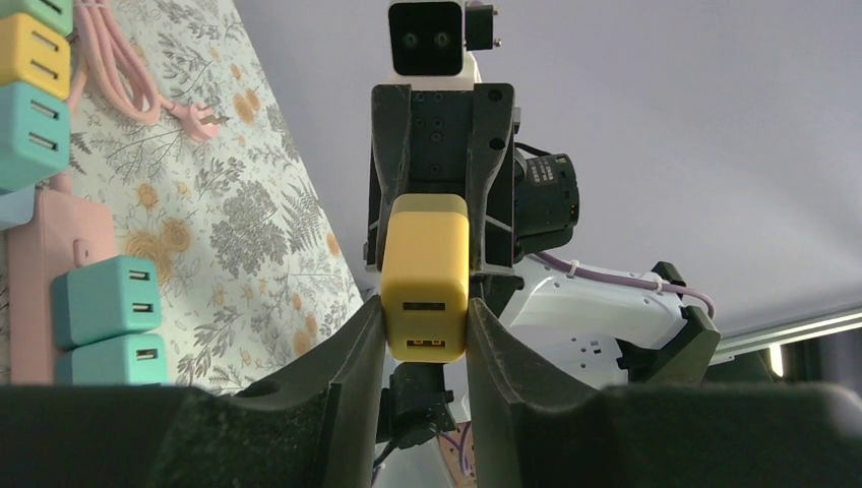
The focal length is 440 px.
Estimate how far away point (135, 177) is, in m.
0.348
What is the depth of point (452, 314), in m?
0.129
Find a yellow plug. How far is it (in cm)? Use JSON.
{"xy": [426, 275], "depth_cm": 12.5}
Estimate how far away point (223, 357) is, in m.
0.384
